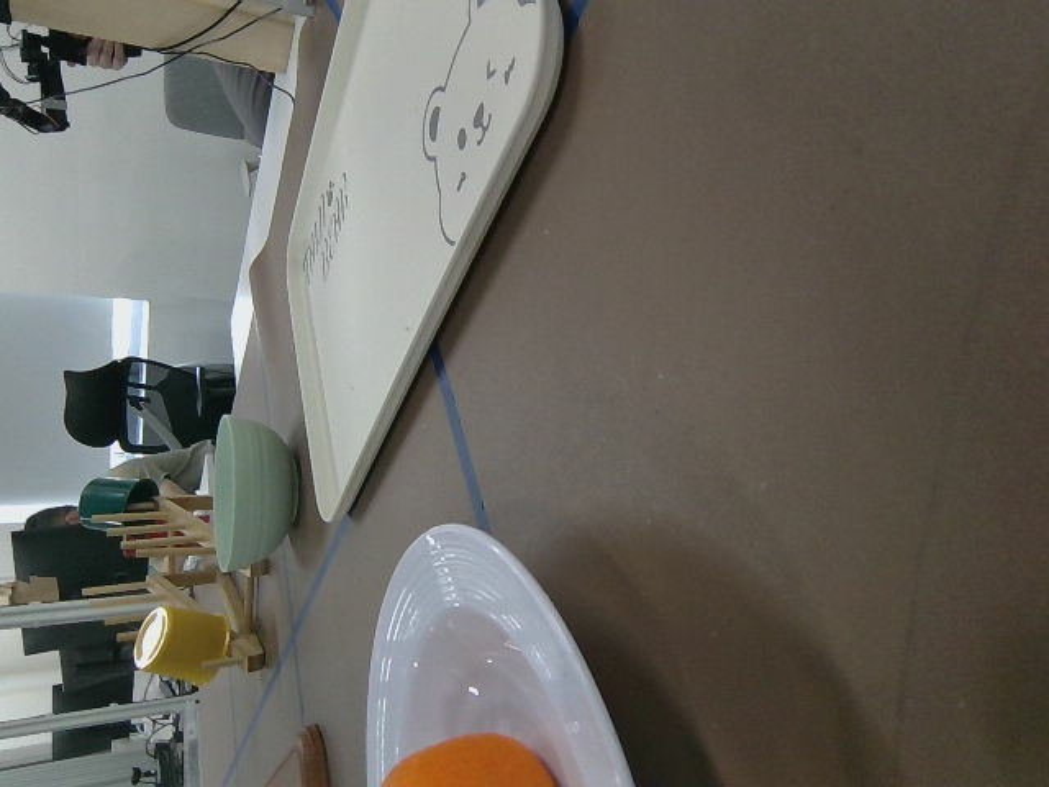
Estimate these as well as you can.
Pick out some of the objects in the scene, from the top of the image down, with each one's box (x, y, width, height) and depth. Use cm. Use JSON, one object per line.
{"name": "white bear tray", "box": [288, 0, 274, 521], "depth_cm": 38.2}
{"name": "light green bowl", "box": [213, 415, 85, 156], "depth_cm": 61.7}
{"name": "white plate", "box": [367, 525, 266, 262], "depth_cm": 28.5}
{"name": "yellow mug", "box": [134, 607, 95, 78], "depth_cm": 77.2}

